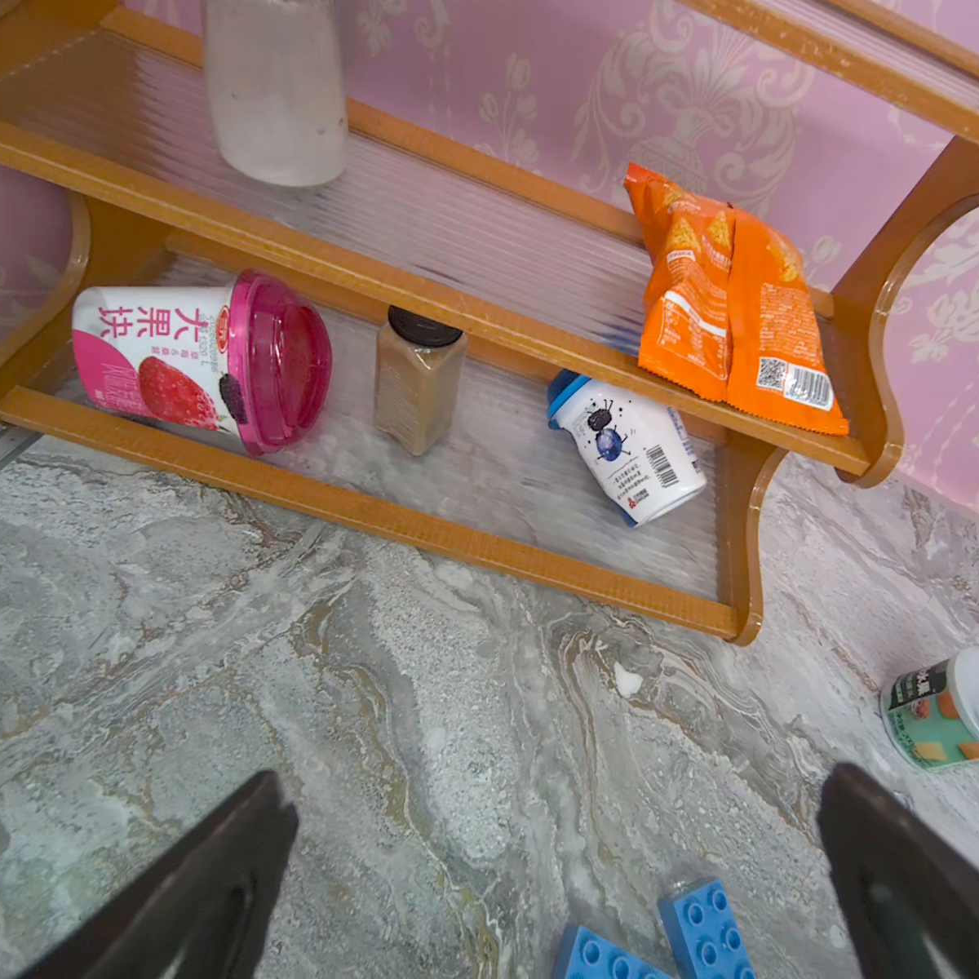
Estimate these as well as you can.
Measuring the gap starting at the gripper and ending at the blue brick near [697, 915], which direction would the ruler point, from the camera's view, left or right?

Right.

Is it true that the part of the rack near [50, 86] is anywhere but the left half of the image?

No.

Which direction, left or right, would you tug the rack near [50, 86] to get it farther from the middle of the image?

Left.

